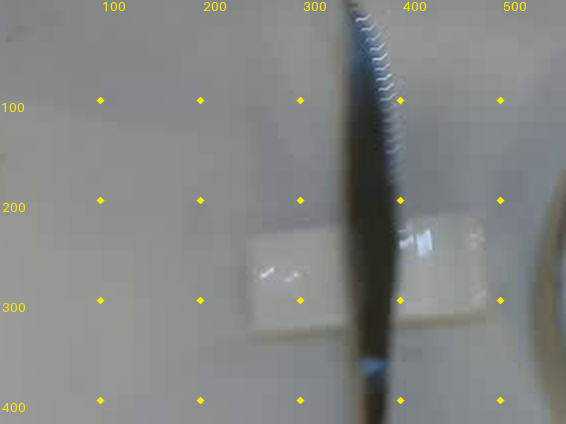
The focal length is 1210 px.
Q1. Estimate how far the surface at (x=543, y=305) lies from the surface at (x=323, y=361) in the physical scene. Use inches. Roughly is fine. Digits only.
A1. 3

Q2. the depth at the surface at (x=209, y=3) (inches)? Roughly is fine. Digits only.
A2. 16

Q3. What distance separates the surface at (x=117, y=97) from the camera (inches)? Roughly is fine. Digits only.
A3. 16

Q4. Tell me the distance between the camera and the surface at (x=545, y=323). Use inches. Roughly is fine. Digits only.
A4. 14

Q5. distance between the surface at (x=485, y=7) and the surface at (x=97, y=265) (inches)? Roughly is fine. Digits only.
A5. 6

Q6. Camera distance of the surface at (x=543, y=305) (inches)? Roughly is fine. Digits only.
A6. 14

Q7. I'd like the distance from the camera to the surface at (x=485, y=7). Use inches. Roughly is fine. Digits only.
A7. 15

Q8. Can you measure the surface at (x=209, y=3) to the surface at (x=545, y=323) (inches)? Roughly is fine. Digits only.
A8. 6

